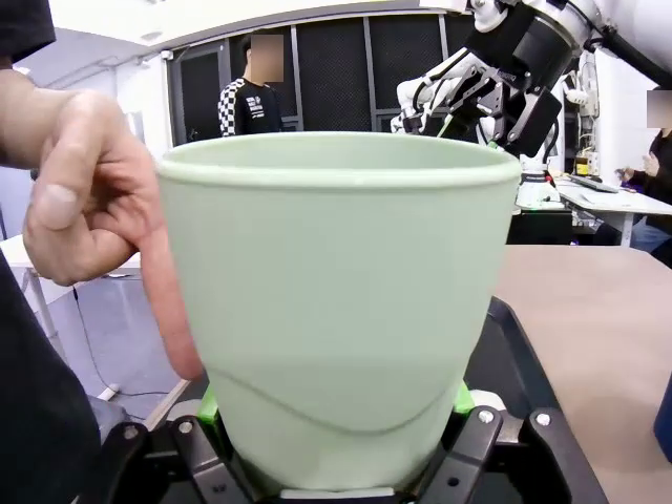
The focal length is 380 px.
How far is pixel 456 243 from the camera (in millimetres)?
62

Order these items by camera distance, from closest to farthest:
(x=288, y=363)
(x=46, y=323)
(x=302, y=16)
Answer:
(x=288, y=363) → (x=46, y=323) → (x=302, y=16)

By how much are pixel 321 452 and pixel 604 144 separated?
4913 millimetres

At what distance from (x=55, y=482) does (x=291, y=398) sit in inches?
8.83

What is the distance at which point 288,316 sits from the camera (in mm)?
65

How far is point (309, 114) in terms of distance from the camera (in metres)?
4.397

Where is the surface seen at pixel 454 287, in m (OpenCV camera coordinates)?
(0.022, 0.005, 0.067)

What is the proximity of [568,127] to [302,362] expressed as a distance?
4.805m

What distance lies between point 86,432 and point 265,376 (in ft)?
0.761

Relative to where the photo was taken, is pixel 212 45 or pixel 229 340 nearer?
pixel 229 340

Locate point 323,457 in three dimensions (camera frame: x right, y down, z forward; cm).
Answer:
(-0.3, 4.8, 8.3)

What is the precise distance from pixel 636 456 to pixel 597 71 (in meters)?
4.970

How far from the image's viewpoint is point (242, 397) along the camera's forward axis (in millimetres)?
80

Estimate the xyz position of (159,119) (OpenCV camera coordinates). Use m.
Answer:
(-2.499, -1.981, 4.745)

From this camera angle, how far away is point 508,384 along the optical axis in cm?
25.1

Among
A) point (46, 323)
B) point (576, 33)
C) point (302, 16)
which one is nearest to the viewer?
point (576, 33)

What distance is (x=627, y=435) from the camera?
6.97 inches

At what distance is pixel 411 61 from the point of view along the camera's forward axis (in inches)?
156.67

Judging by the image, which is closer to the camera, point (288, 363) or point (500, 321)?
point (288, 363)

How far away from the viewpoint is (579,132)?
3731 millimetres

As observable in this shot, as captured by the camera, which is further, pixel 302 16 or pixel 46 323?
pixel 302 16

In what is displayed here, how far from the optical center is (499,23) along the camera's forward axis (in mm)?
264

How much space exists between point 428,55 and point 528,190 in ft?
10.713
